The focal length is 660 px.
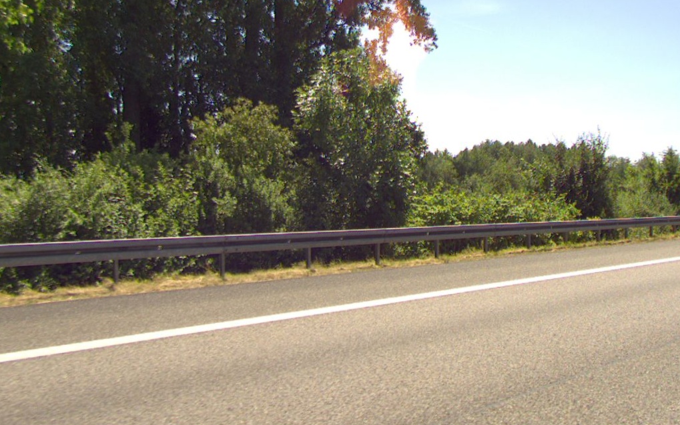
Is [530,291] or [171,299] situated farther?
[530,291]

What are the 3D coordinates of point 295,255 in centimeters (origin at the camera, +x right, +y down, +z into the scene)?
(-107, 98, 1568)

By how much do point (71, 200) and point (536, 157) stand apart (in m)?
17.2

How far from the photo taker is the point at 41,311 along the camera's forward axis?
8154 mm

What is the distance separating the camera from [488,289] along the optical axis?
1014cm

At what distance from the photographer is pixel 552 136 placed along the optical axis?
2618 centimetres

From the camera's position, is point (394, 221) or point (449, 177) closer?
point (394, 221)

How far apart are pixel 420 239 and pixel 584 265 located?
4785mm

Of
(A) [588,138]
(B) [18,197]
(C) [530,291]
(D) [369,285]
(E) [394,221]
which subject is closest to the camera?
(C) [530,291]

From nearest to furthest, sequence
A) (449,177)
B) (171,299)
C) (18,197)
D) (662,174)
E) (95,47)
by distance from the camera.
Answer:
(171,299), (18,197), (449,177), (95,47), (662,174)

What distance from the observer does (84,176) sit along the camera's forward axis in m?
12.8

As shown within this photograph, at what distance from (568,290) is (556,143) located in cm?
1718

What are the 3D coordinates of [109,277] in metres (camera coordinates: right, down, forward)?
(-4.36, 1.18, 12.49)

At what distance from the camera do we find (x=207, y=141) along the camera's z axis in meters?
16.4

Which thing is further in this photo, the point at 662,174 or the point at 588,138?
the point at 662,174

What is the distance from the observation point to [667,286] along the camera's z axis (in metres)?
10.5

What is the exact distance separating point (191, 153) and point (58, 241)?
5.05m

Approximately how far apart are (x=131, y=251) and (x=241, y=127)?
609 cm

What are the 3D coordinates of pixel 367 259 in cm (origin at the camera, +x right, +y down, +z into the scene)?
(59, 99, 1455)

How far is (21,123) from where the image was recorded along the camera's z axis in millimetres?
26736

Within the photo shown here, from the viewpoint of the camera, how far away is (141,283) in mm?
10696

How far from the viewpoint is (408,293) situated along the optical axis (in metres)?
10.1

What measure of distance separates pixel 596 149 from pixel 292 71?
1845 centimetres
